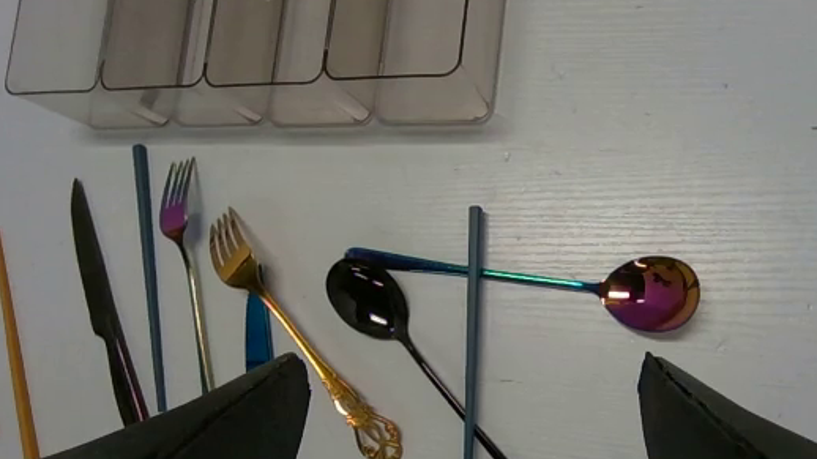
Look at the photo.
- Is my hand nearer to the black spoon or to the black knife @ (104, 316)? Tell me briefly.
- the black spoon
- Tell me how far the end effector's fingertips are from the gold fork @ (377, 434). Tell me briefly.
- About 22.9 cm from the gold fork @ (377, 434).
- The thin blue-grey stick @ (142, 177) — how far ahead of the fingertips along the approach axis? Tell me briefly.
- Approx. 25.4 cm.
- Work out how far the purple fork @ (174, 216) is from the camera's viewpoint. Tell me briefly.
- It's about 40.2 cm away.
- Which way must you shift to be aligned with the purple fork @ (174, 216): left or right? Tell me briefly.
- Left for the purple fork @ (174, 216).
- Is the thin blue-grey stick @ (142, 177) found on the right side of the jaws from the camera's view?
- no
